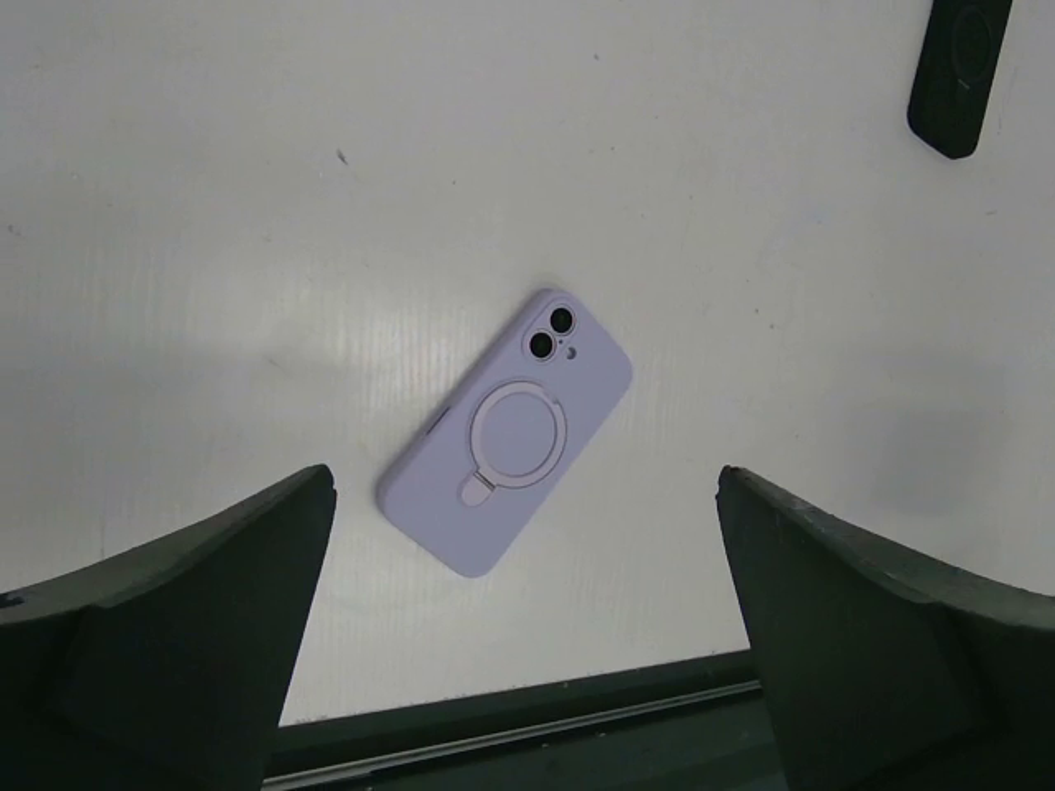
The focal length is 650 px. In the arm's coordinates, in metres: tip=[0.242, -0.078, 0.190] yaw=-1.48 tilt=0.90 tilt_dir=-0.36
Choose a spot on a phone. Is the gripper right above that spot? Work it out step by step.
Phone: at (478, 470)
Spot straight below the gripper: (348, 406)
Offset right in the image: about 0.063 m
Offset up in the image: about -0.036 m
Image right, in the arm's axes = (cos(yaw), sin(yaw)) = (cos(-1.48), sin(-1.48)) = (0.091, -0.996)
Image up, in the arm's axes = (-sin(yaw), cos(yaw)) = (0.996, 0.091)
Move = offset right * image right + offset up * image up = 0.063 * (0.091, -0.996) + (-0.036) * (0.996, 0.091) = (-0.030, -0.066) m
New position = tip + move = (0.242, -0.078) + (-0.030, -0.066) = (0.212, -0.144) m
Length of the move = sqrt((-0.030)^2 + (-0.066)^2) = 0.072 m
Lined up (within 0.02 m)? 0.072 >= 0.02, so no
